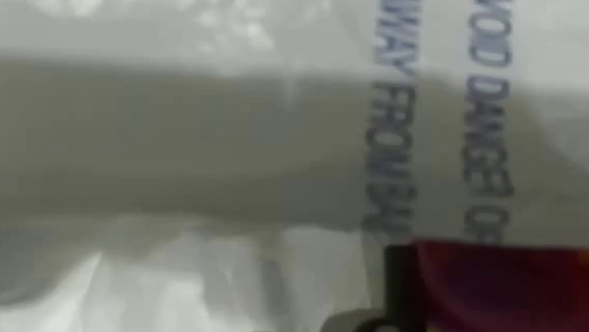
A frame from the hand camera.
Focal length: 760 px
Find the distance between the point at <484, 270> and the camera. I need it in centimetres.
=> The camera is separated from the point at <484, 270> by 15.1 cm.
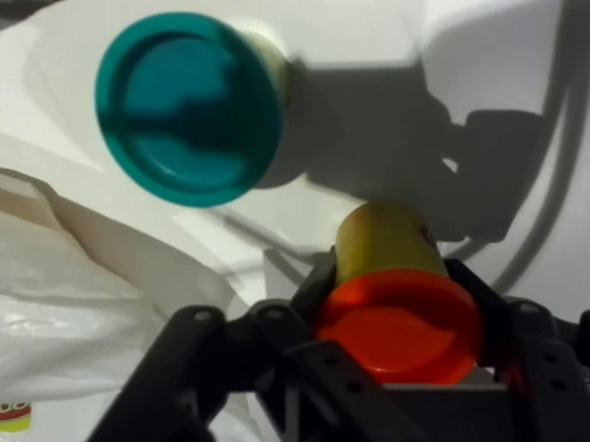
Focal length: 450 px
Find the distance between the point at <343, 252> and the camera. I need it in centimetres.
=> The camera is separated from the point at <343, 252> by 16.2 cm.
